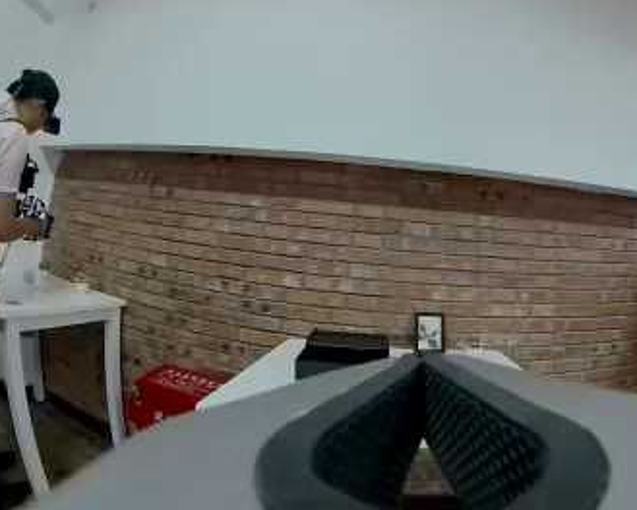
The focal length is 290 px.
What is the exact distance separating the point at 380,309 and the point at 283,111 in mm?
830

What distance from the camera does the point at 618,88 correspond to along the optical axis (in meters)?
0.69

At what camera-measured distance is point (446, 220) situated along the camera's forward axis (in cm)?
103.4

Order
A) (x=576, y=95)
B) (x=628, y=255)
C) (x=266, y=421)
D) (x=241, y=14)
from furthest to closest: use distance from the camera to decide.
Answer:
(x=241, y=14) > (x=628, y=255) > (x=576, y=95) > (x=266, y=421)

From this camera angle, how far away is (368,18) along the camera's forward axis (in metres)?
0.98

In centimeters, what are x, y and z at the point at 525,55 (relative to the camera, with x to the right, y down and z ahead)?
(81.2, -82.3, 81.2)

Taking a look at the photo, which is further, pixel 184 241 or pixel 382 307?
pixel 184 241

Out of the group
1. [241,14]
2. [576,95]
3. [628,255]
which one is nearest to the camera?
[576,95]

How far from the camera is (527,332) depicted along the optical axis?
946mm

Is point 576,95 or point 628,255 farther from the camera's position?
point 628,255

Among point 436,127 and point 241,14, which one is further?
point 241,14

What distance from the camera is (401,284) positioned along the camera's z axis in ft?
3.50

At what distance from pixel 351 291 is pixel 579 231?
39.07 inches

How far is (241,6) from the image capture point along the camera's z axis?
1135mm

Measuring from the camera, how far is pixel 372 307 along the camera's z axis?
1.09m

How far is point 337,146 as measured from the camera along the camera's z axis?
1.00 meters

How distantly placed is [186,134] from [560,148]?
1497 millimetres

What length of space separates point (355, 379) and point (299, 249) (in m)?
1.06

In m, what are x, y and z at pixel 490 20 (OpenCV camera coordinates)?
(0.681, -1.011, 0.846)

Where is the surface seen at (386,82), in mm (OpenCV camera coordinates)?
(226, -650, 961)

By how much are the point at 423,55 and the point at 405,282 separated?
906mm

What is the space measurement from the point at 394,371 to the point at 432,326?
3.299ft

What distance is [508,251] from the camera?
973mm
